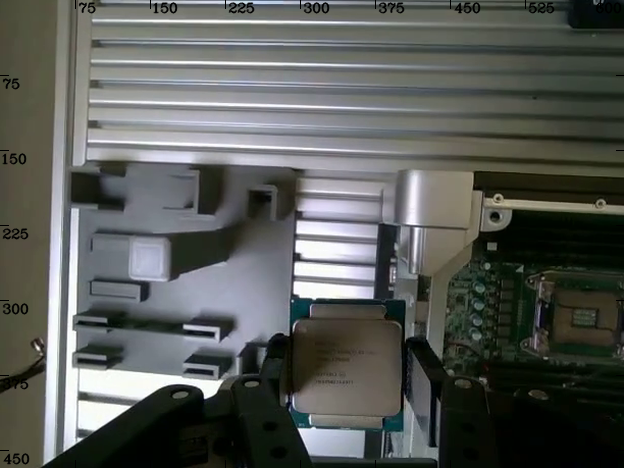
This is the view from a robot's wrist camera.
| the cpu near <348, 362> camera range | 13.8 cm |
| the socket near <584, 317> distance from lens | 33.5 cm |
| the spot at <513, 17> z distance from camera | 36.2 cm |
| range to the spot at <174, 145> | 38.7 cm |
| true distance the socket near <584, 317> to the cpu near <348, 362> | 29.7 cm |
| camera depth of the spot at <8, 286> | 127.0 cm |
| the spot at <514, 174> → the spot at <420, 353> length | 11.8 cm |
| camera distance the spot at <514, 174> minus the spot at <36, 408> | -106.6 cm |
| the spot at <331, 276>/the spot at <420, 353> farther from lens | the spot at <331, 276> |
